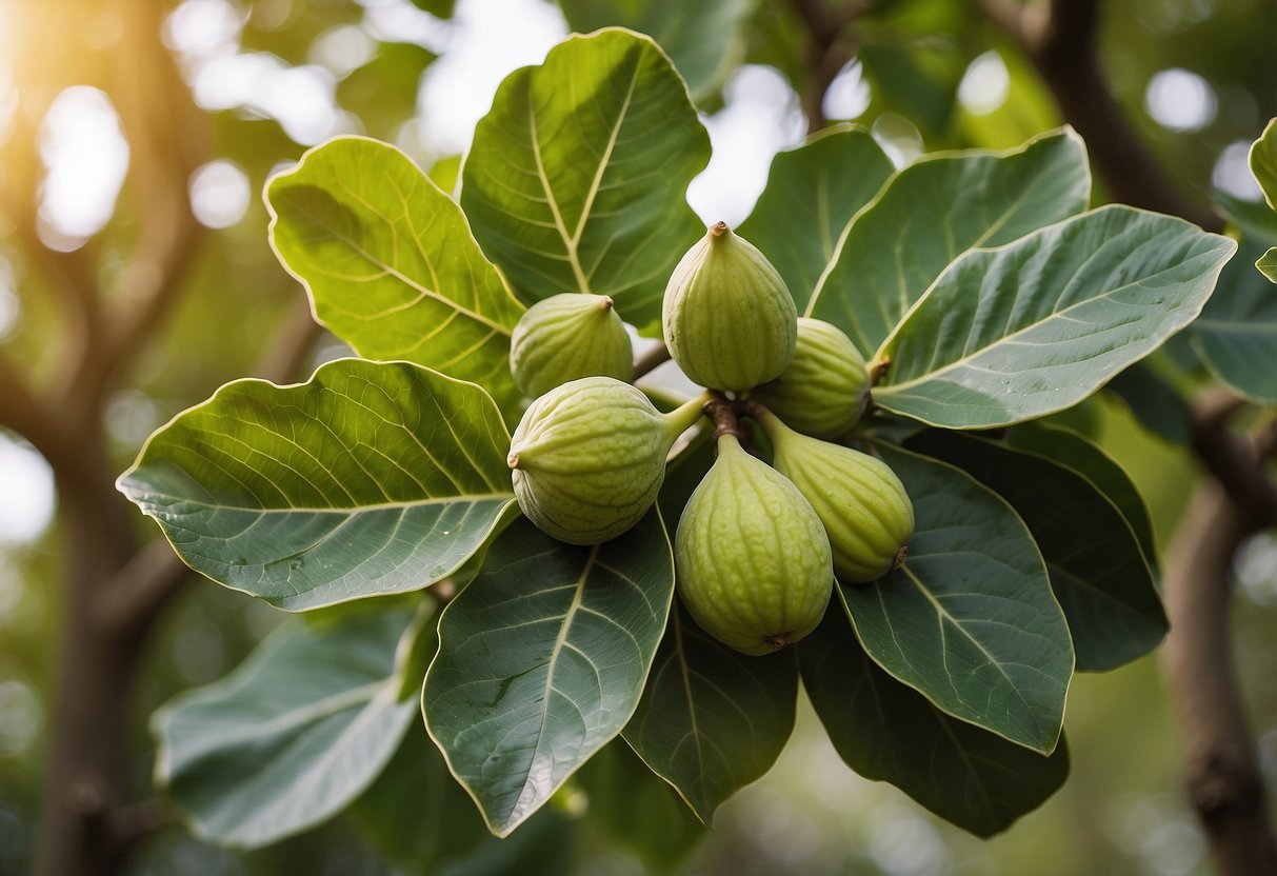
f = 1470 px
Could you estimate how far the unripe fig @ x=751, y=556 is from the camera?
Somewhere near 14.9 in.

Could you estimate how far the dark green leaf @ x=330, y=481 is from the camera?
Somewhere near 16.0 in.

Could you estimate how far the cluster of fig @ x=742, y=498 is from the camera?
Somewhere near 15.2 in.

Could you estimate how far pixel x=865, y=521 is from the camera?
Somewhere near 15.7 in.

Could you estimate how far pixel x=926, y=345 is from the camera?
Somewhere near 17.4 in.

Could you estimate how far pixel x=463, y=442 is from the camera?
Somewhere near 16.3 in.

